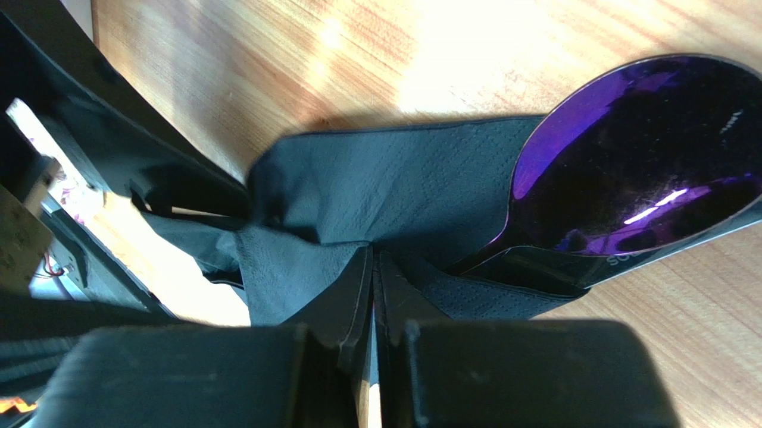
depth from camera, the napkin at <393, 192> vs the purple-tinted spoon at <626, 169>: farther
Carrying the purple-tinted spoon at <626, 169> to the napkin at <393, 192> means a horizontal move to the left in the frame.
